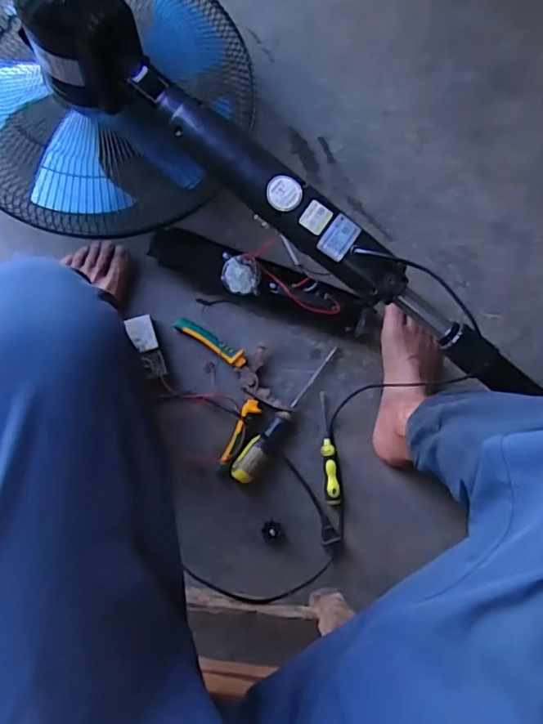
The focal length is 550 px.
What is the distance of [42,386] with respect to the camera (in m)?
0.278

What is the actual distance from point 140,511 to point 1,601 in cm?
8.9

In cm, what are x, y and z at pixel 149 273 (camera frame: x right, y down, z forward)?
(-16.4, -11.9, 73.3)

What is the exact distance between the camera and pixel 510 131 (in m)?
0.889

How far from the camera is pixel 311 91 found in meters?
0.833

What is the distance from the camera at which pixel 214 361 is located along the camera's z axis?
2.458ft

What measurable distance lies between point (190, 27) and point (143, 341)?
0.399 m

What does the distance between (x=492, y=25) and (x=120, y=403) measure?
93.2 centimetres

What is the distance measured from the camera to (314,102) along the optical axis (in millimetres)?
833

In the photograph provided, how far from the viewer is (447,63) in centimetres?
89.0

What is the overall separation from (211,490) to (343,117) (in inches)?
23.43

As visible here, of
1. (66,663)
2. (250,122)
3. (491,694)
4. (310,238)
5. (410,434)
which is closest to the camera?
(66,663)

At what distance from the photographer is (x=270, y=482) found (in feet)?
2.455

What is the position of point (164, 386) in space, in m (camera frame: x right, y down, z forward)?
(-0.140, 0.032, 0.717)

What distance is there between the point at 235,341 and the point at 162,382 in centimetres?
11.3

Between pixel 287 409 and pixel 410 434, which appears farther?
pixel 287 409

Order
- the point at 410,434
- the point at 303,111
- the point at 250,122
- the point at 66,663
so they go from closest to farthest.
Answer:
the point at 66,663
the point at 410,434
the point at 250,122
the point at 303,111

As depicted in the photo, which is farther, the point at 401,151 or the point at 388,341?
the point at 401,151

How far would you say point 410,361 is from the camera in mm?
729

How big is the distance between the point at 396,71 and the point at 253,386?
0.562 m

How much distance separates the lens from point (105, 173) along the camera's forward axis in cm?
69.1

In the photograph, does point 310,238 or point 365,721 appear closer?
point 365,721

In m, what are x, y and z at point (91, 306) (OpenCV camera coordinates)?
(-0.100, -0.031, 0.303)
